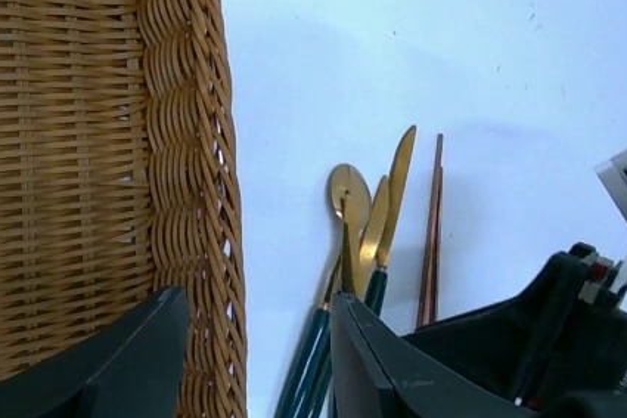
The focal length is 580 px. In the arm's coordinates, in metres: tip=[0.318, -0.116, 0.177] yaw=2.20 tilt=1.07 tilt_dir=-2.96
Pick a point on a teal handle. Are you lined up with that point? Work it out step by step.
Teal handle: at (314, 343)
Going straight down, the gripper lands at: (56, 277)
Offset right in the image ≈ 0.160 m
Offset up in the image ≈ -0.045 m
Image right, in the arm's axes = (cos(yaw), sin(yaw)) = (cos(2.20), sin(2.20)) = (-0.589, 0.808)
Image up, in the arm's axes = (-sin(yaw), cos(yaw)) = (-0.808, -0.589)
Move = offset right * image right + offset up * image up = 0.160 * (-0.589, 0.808) + (-0.045) * (-0.808, -0.589) = (-0.058, 0.156) m
New position = tip + move = (0.318, -0.116) + (-0.058, 0.156) = (0.260, 0.040) m
Length of the move = sqrt((-0.058)^2 + 0.156^2) = 0.166 m
Lined up (within 0.02 m)? 0.166 >= 0.02, so no
